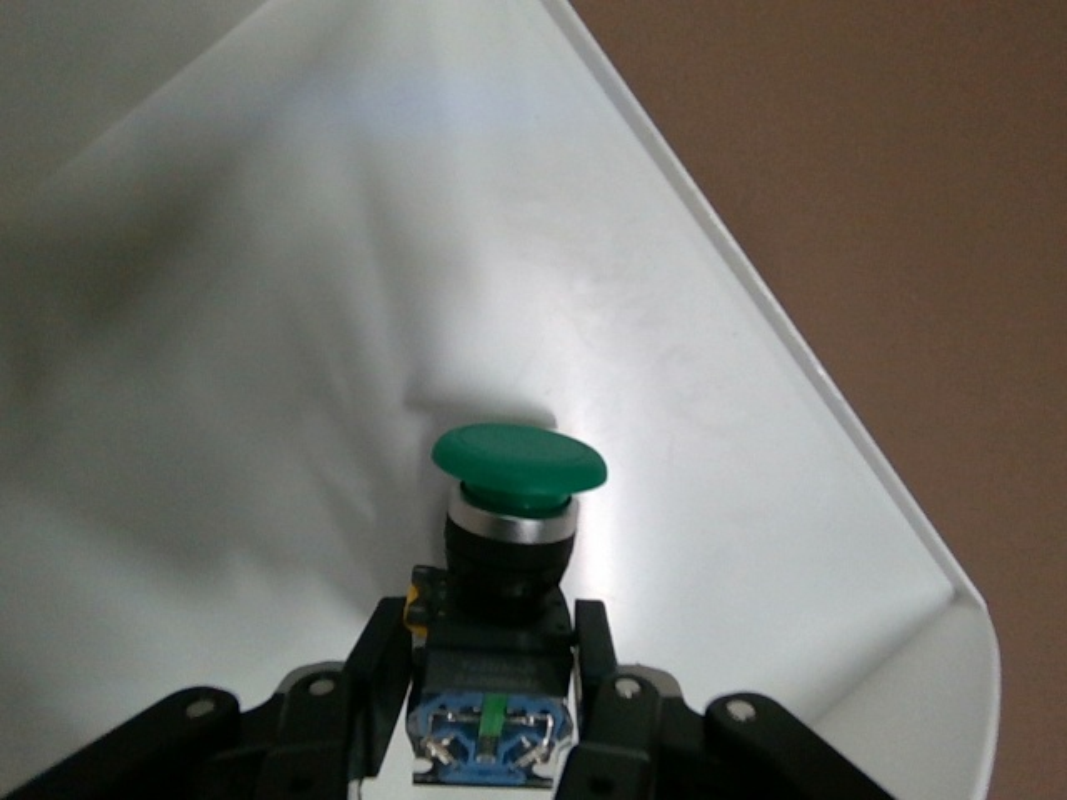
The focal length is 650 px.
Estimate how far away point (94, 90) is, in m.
0.141
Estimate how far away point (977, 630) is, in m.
0.192
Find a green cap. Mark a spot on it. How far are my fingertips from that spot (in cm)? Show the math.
Where the fingertips would meet: pixel (495, 637), depth ≈ 16.4 cm
Green cap: pixel (520, 470), depth ≈ 13.7 cm
Forward = object depth - fingertip depth = 13.7 - 16.4 = -2.7 cm
Right of the fingertips ≈ 0.7 cm
Down from the fingertips ≈ -4.5 cm
Straight-line distance = √(forward² + right² + down²) = √((-2.7)² + 0.7² + (-4.5)²) = 5.3 cm
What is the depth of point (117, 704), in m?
0.164
